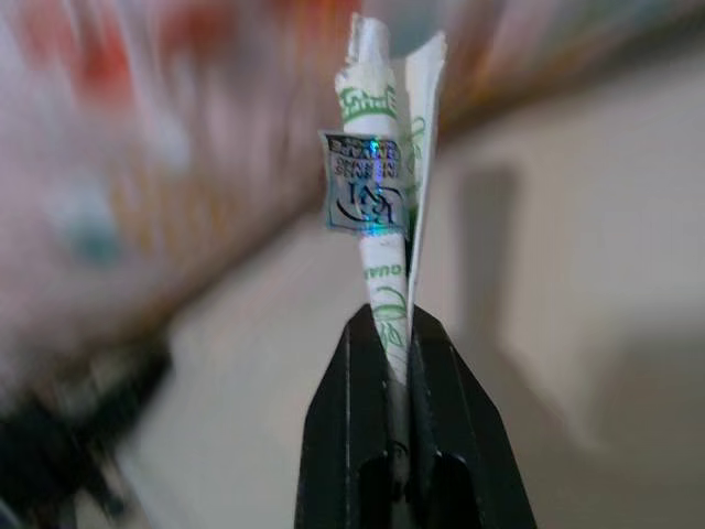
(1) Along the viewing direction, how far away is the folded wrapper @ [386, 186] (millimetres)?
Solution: The camera is 92 mm from the folded wrapper @ [386, 186].
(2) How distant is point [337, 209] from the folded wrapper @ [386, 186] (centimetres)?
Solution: approx 1.1 cm
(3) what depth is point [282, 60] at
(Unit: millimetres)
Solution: Roughly 152 mm.
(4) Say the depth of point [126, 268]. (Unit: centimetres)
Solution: About 21.7 cm from the camera.
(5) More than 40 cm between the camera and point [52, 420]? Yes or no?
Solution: No.
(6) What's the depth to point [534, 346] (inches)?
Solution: 5.1 in from the camera.
